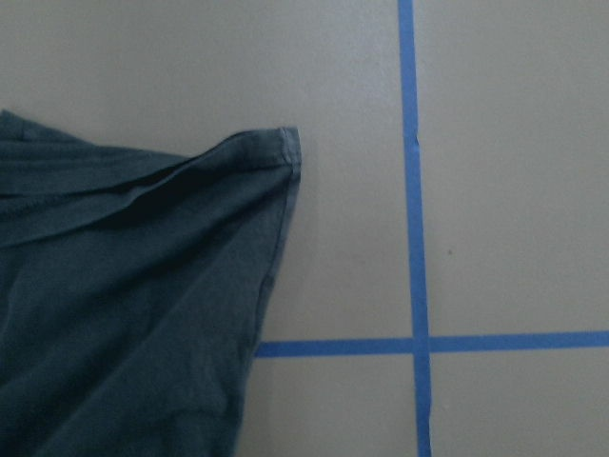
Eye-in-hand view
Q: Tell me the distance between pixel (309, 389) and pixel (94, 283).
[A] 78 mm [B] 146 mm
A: B
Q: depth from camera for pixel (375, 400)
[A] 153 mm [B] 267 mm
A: B
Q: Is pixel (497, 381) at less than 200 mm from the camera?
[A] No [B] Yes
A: A
